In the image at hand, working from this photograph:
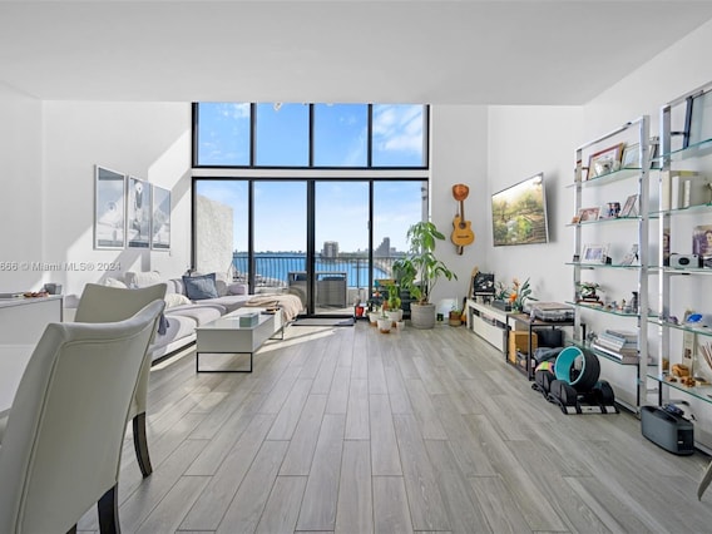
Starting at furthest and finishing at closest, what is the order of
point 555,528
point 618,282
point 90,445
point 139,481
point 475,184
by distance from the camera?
point 475,184, point 618,282, point 139,481, point 555,528, point 90,445

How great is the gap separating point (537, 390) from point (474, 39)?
267 cm

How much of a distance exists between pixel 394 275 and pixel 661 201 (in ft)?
14.6

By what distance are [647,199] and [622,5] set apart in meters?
1.22

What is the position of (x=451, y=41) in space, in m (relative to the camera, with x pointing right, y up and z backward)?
(0.62, 1.45, -2.54)

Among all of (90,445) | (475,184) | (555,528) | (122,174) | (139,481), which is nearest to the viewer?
(90,445)

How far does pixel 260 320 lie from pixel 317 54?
2.62 meters

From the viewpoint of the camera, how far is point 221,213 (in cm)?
695

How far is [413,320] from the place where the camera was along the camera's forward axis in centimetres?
610

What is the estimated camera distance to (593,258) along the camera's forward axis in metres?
3.22

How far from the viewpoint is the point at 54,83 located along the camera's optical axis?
3268 millimetres

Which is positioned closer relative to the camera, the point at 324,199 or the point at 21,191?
the point at 21,191

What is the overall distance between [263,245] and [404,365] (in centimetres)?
388

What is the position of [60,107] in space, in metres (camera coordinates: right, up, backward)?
(-2.98, 1.61, -4.03)

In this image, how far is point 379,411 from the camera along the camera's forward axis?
2.78 meters

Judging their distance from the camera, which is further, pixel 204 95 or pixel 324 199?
pixel 324 199

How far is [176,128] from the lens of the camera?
20.6 feet

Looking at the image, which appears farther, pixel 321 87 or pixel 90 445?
pixel 321 87

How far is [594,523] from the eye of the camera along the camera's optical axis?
1.60 metres

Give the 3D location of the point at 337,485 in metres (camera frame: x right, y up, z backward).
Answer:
(-0.09, -1.04, -1.88)

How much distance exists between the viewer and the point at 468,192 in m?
6.49

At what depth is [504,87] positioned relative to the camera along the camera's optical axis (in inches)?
127

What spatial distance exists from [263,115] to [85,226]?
3637 millimetres
